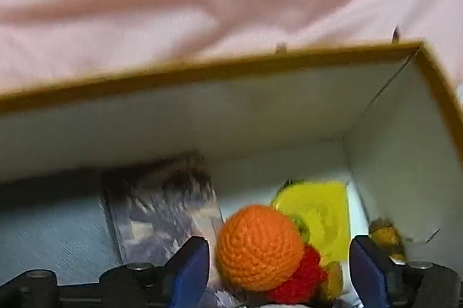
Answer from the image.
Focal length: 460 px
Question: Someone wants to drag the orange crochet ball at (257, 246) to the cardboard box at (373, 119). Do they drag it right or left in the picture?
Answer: right

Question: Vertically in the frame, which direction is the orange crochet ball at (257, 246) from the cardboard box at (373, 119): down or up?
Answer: down

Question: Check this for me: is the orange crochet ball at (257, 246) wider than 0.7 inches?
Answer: yes

